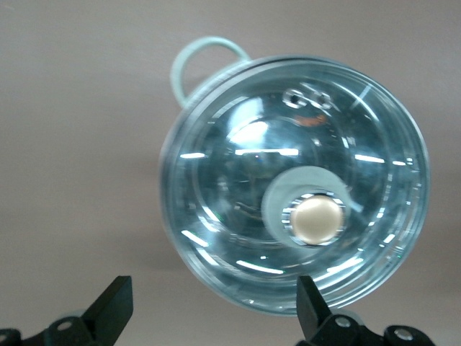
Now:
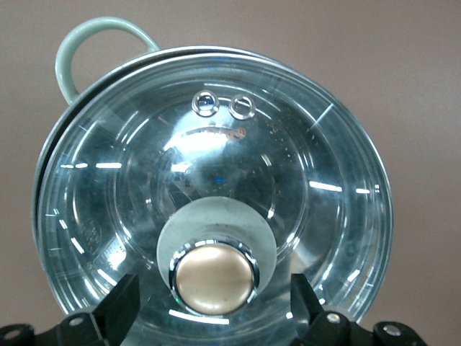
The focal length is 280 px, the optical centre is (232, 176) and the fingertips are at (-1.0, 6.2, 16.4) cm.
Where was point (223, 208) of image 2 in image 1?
[311, 172]
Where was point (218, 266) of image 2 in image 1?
[321, 210]
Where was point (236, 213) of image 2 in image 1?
[321, 175]
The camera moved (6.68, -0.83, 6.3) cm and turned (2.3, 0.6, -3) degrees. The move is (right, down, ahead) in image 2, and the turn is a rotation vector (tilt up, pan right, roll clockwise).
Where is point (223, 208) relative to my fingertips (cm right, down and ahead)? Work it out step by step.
In image 1: (311, 172)
Lens distortion: small
With the camera's turn undone = (311, 172) rotated by (-2.3, -0.6, 3) degrees = (308, 187)
Disparity in x = 308 - 223 = 85 px
Pixels from centre = 308 - 232 = 76 px
Depth = (focal length * move right - pixels from centre * move ahead) / disparity = (280 * 6.68 - 76 * 6.3) / 85 = (1870.4 - 478.8) / 85 = 1391.6 / 85 = 16.4 cm
Right of the camera = (x - centre x) * depth / focal length = (223 - 232) * 16.4 / 280 = -0.5 cm
Down from the camera = (y - centre y) * depth / focal length = (208 - 176) * 16.4 / 280 = 1.9 cm
From the fingertips = (right, down, depth) - fingertips = (-0.5, 1.9, 16.4) - (-1.0, 6.2, 16.4) = (0.5, -4.3, 0.0) cm
Between the fingers? no
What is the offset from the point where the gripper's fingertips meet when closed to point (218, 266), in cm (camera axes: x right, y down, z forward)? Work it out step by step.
In image 1: (321, 210)
Lens distortion: small
With the camera's turn undone = (321, 210) rotated by (-2.3, -0.6, 3) degrees = (316, 226)
Disparity in x = 316 - 218 = 98 px
Pixels from centre = 316 - 232 = 84 px
Depth = (focal length * move right - pixels from centre * move ahead) / disparity = (280 * 6.68 - 84 * 6.3) / 98 = (1870.4 - 529.2) / 98 = 1341.2 / 98 = 13.7 cm
Right of the camera = (x - centre x) * depth / focal length = (218 - 232) * 13.7 / 280 = -0.7 cm
Down from the camera = (y - centre y) * depth / focal length = (266 - 176) * 13.7 / 280 = 4.4 cm
From the fingertips = (right, down, depth) - fingertips = (-0.7, 4.4, 13.7) - (-1.0, 6.2, 16.4) = (0.3, -1.8, -2.7) cm
Between the fingers? no
